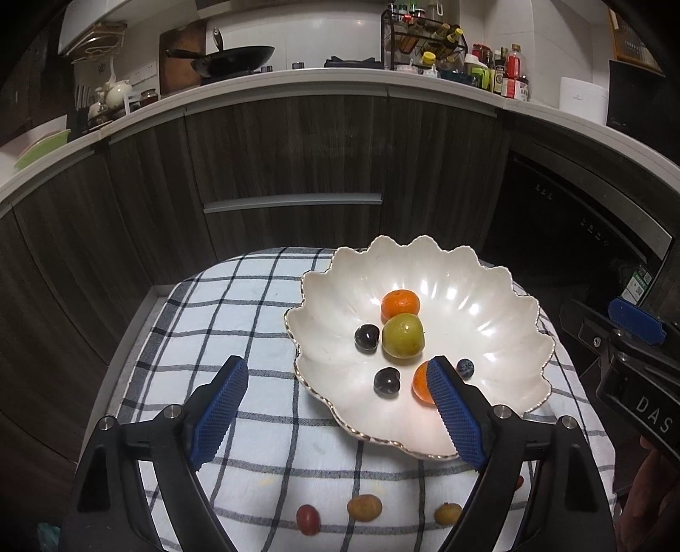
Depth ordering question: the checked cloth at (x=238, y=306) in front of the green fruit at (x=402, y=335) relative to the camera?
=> No
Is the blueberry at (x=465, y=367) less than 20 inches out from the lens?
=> Yes
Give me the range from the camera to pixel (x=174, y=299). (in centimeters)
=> 34.1 centimeters
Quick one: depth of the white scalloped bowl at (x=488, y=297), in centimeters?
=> 29.9 centimeters
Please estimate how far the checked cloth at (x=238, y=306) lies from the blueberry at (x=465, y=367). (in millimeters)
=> 294 millimeters
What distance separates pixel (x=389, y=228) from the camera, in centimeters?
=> 85.4 centimeters
